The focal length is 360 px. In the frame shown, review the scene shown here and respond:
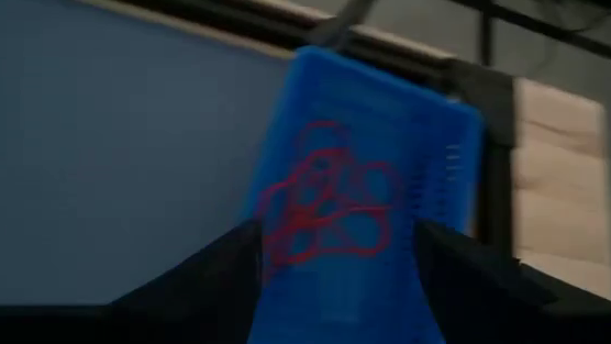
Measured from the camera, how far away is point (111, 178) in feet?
0.681

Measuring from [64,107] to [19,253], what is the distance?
0.277 ft

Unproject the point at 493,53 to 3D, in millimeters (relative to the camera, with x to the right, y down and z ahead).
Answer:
(777, -489, 1457)

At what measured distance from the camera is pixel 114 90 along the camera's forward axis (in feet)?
0.720

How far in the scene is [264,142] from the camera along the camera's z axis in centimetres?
23.6

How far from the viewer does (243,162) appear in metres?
0.229

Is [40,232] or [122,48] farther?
[122,48]

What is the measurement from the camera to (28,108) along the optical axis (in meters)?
0.205

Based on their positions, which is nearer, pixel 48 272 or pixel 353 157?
pixel 48 272

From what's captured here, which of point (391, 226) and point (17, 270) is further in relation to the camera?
point (391, 226)

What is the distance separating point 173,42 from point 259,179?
0.123 m

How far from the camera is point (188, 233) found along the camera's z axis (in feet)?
0.692

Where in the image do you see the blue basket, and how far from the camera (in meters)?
(366, 235), 0.235 meters

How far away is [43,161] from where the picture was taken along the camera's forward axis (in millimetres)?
201

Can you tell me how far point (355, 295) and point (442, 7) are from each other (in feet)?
4.998

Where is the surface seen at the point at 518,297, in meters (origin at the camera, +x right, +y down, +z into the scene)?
(0.038, 0.022, 0.062)

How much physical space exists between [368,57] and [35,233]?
230mm

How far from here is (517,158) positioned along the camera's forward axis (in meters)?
0.265
